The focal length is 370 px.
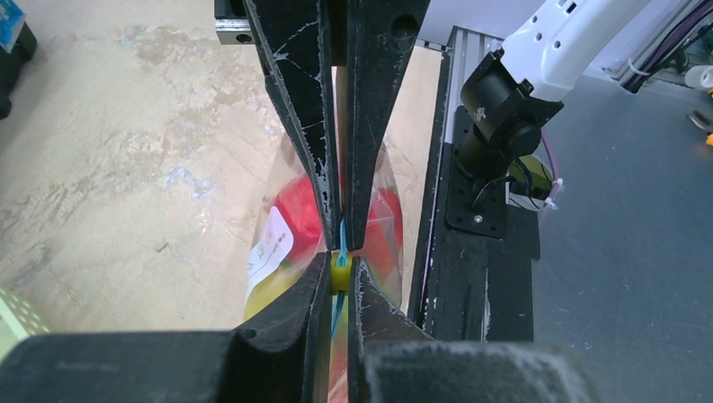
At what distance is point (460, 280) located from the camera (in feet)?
1.262

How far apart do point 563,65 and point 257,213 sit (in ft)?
1.068

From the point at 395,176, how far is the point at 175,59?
34.8cm

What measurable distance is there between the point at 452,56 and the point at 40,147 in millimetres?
567

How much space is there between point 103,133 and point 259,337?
1.536 feet

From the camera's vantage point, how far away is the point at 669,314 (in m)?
0.390

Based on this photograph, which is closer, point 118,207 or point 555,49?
point 555,49

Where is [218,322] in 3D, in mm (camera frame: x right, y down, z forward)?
(-127, 112, 337)

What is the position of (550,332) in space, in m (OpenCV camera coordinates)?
(0.196, 0.132, 0.363)

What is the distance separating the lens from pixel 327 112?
0.108 m

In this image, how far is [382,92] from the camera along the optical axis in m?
0.106

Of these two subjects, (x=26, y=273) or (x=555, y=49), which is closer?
(x=555, y=49)

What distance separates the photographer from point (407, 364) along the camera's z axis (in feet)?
0.104

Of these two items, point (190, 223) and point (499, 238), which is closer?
point (190, 223)

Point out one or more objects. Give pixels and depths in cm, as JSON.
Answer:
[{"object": "yellow slider", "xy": [340, 273], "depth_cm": 12.2}]

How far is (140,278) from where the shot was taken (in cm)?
34.9

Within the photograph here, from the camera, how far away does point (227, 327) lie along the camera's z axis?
1.105 ft

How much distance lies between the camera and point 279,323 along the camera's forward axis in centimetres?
7.9
